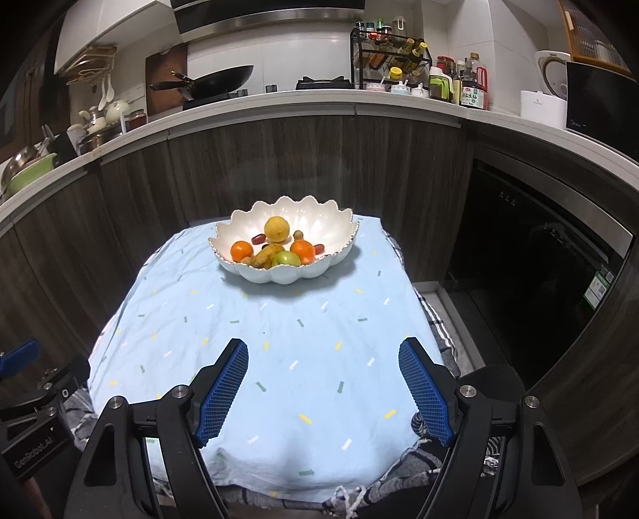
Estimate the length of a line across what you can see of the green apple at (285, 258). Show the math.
Real size: about 4.3 cm
Opposite edges: (273, 258), (299, 258)
Size in pixels = 299 - 273 = 26 px
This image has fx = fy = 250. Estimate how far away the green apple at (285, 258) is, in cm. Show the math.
Distance from the camera = focal length * real size / size in pixels = 250 * 4.3 / 26 = 41.3 cm
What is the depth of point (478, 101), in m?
0.563
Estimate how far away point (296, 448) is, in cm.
20.4
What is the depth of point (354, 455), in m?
0.198
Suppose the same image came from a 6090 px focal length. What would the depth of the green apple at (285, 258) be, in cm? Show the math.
Distance from the camera = focal length * real size / size in pixels = 6090 * 4.3 / 26 = 1007.2 cm
